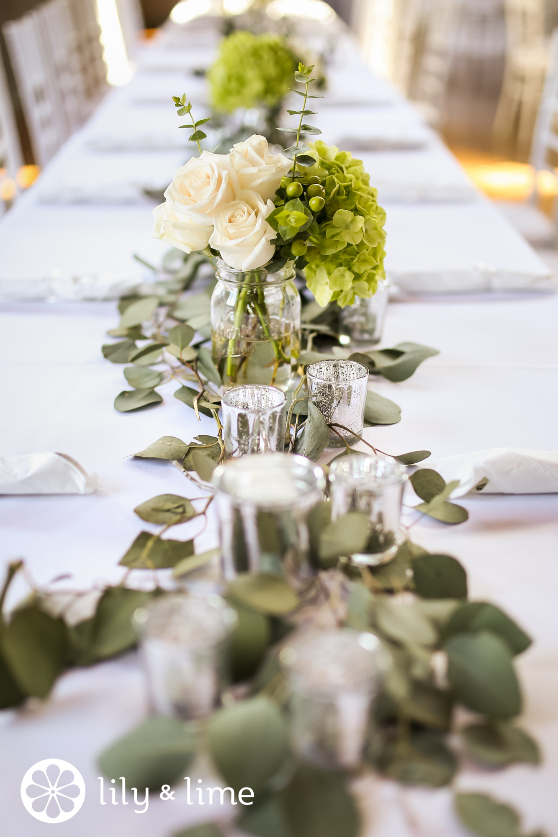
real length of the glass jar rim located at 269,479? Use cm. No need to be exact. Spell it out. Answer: eight centimetres
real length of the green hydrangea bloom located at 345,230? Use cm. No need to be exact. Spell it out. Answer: thirteen centimetres
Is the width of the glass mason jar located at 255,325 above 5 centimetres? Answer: yes
